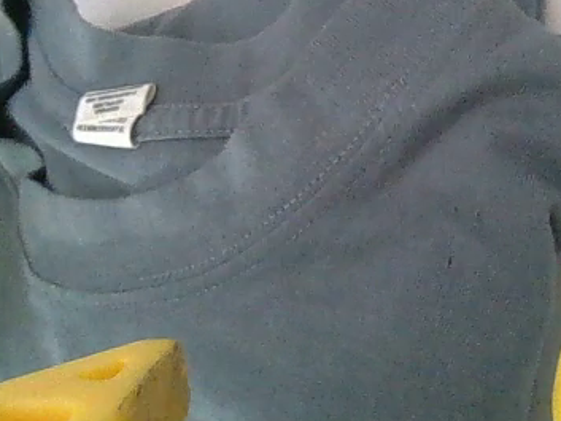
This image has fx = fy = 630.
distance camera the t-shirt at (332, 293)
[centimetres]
13.7 cm

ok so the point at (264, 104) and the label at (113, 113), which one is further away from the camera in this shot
the label at (113, 113)

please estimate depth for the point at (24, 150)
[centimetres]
22.4 cm

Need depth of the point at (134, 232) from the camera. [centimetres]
17.3 cm

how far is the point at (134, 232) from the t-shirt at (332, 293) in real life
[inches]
2.5 in

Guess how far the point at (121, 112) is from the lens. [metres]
0.185 m

